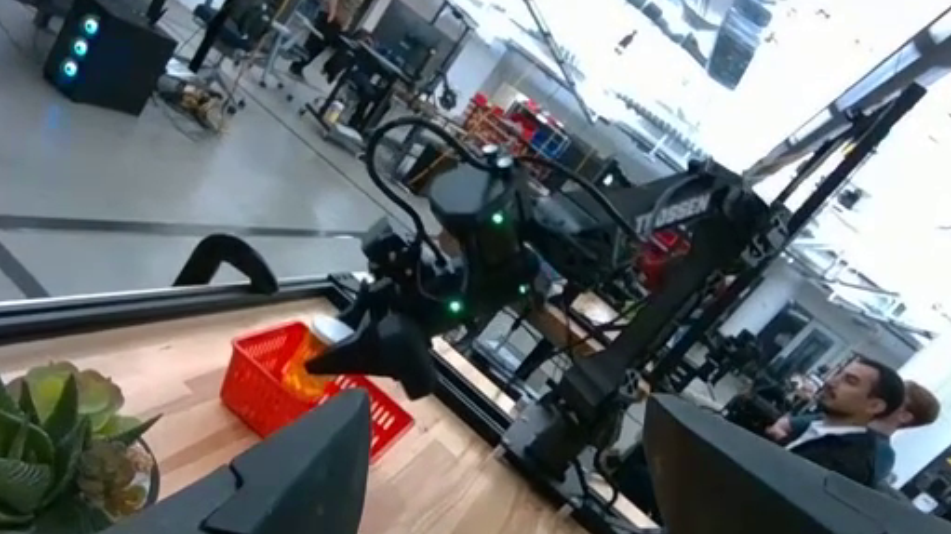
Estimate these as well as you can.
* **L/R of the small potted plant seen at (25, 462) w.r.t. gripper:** Left.
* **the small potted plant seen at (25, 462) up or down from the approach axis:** Down.
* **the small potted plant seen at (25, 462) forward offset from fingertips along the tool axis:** 10.8 centimeters.
